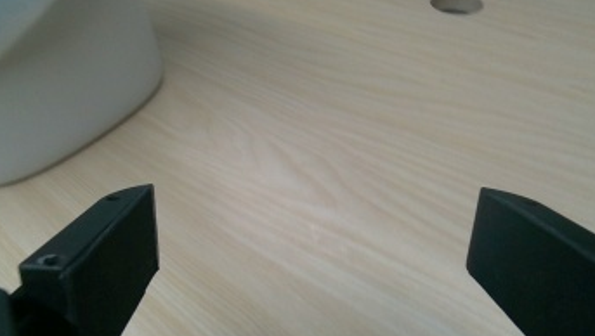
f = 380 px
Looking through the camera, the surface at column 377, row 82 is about 29.9 cm away.
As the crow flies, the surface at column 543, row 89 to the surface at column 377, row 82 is 11.9 cm.
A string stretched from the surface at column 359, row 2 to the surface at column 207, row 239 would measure 29.6 cm.
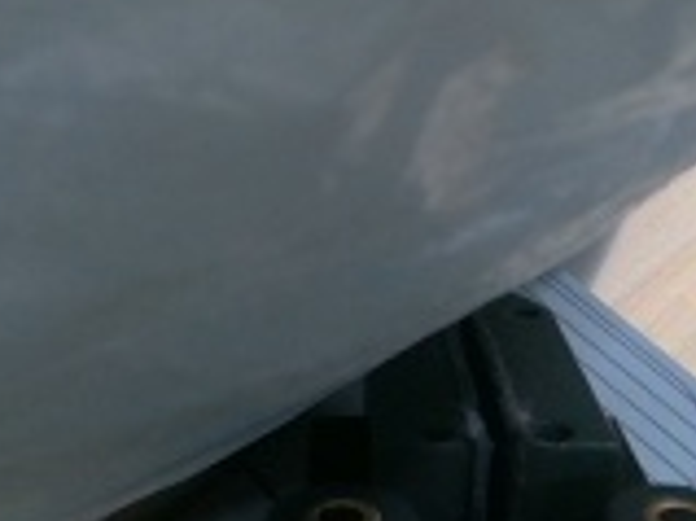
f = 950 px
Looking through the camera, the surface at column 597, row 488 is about 7.5 cm away.
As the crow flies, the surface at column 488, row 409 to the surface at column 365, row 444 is 1.2 cm.
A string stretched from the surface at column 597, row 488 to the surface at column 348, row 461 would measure 2.3 cm.
